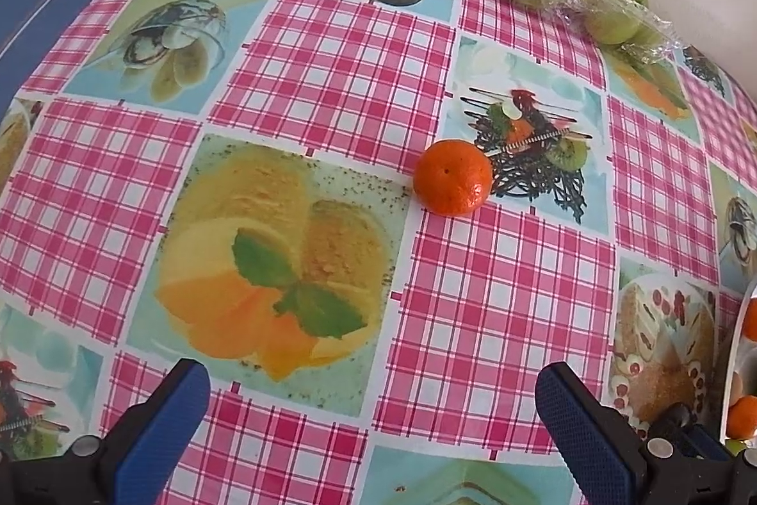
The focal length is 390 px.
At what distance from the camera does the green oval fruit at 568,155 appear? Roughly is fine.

Approximately 221 millimetres.

